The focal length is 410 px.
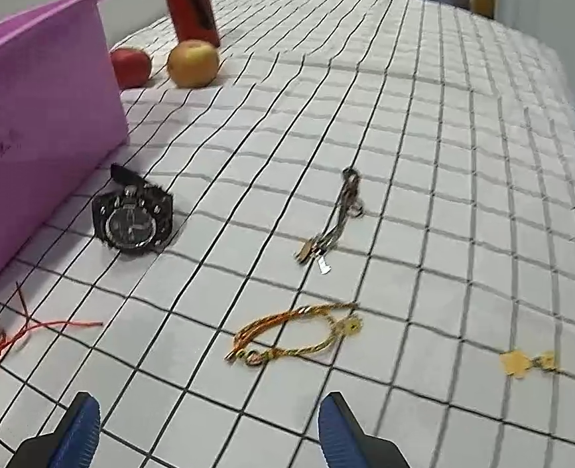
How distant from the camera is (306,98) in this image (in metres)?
0.481

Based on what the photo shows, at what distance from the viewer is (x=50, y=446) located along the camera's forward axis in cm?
7.2

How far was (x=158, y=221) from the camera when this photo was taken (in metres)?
0.302

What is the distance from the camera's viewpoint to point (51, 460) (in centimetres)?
6.8

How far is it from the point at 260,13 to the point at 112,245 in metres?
0.711

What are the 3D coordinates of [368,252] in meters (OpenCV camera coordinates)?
(0.061, 0.013, 0.303)

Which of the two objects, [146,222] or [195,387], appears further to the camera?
[146,222]

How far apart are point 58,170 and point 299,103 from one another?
0.279 m

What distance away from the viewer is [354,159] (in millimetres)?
387

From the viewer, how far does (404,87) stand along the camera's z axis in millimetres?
497

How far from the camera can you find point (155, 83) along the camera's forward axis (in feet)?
1.871

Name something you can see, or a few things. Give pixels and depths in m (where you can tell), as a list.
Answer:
- small yellow charm (529, 364): 0.231 m
- braided gold-and-red cord bracelet (294, 336)
- black chunky wristwatch (132, 220): 0.298 m
- dark metal keychain (337, 223): 0.327 m

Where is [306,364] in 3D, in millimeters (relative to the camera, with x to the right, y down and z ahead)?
(13, 79, 241)

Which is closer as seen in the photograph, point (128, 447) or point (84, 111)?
point (128, 447)

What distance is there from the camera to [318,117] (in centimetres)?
44.7

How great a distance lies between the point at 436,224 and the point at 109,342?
0.883 ft

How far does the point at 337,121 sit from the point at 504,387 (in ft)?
1.038

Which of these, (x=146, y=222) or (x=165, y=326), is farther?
(x=146, y=222)
